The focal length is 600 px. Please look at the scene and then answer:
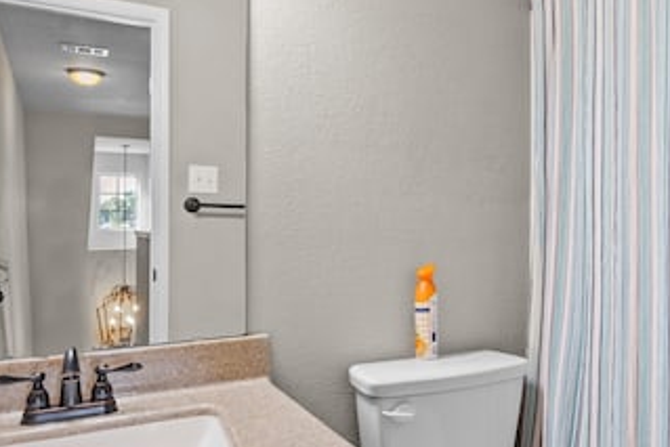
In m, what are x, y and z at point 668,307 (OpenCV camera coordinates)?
(0.76, 0.19, 1.25)

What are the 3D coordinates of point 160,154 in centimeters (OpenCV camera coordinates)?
(-36, -15, 140)

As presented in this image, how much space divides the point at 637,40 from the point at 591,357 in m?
0.82

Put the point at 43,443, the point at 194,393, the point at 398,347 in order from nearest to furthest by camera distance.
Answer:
1. the point at 43,443
2. the point at 194,393
3. the point at 398,347

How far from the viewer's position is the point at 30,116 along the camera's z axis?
1327 millimetres

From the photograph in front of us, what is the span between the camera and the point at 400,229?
5.27 ft

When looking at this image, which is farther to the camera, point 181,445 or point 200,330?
point 200,330

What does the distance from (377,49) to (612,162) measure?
678 mm

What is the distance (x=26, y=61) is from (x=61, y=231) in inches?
13.4

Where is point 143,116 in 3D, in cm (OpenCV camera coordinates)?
(-39, -23, 139)

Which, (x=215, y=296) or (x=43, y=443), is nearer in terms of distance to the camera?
(x=43, y=443)

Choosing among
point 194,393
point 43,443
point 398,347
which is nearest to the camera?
point 43,443

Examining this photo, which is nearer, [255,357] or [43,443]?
[43,443]

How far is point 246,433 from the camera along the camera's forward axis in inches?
42.1

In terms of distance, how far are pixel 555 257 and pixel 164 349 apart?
3.42ft

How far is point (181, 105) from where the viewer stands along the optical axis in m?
1.41

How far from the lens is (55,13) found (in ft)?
4.36

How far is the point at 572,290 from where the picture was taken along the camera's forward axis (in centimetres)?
157

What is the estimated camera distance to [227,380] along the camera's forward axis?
4.58ft

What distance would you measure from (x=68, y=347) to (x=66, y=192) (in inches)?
12.3

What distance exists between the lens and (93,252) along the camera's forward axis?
1.35 metres

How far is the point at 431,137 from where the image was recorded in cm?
165

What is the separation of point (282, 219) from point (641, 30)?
0.98m
